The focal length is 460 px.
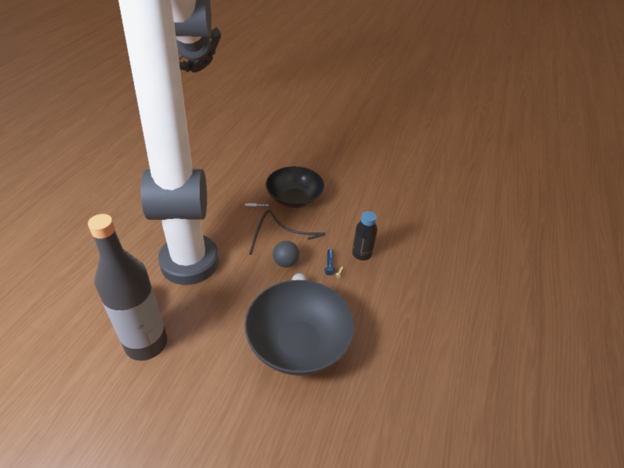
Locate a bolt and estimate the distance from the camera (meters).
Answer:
(329, 264), 0.964 meters

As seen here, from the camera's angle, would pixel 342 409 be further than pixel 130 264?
Yes

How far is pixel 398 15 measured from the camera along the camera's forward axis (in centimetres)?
206.4

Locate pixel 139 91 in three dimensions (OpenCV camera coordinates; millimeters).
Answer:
(-262, -216, 692)

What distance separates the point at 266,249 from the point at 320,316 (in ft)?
0.707

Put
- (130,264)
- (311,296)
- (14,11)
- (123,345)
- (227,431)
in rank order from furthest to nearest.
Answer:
1. (14,11)
2. (311,296)
3. (123,345)
4. (227,431)
5. (130,264)

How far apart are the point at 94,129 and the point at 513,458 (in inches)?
50.43

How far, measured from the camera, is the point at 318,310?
2.882ft

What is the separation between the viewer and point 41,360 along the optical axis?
792mm

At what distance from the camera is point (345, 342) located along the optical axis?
0.810m

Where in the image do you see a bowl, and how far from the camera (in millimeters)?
(295, 186), 1155 millimeters

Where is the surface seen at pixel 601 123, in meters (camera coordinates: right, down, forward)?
(0.933, -0.355, 1.468)

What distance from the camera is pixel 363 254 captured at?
98.2cm

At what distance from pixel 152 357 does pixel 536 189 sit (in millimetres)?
1020

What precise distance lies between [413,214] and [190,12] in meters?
0.651

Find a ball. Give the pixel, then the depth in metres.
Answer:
(285, 253), 0.931 metres

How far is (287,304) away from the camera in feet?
2.892

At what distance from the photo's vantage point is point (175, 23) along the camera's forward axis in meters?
0.843

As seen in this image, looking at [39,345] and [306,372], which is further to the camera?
[39,345]

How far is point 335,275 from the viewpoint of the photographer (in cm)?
95.4
